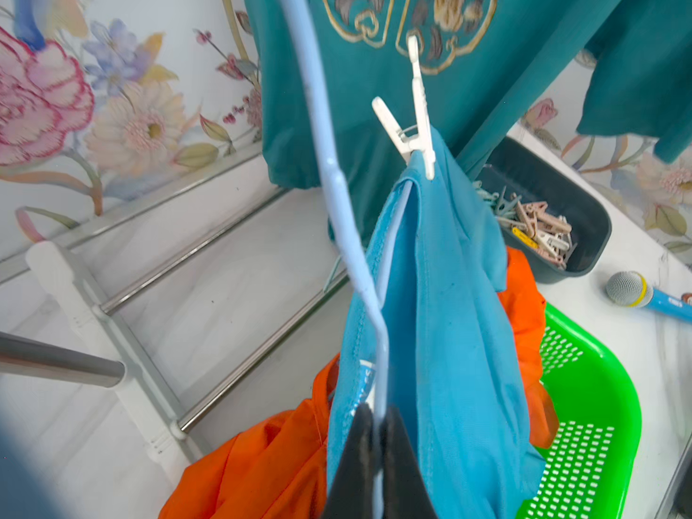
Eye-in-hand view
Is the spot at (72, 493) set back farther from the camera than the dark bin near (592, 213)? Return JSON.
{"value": false}
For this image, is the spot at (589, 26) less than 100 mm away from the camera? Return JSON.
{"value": false}
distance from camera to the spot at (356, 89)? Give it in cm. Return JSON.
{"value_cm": 31}
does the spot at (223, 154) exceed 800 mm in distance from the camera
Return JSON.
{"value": false}
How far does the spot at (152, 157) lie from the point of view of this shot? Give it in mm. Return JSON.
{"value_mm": 486}
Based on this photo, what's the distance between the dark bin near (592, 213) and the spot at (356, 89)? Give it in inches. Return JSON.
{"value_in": 17}
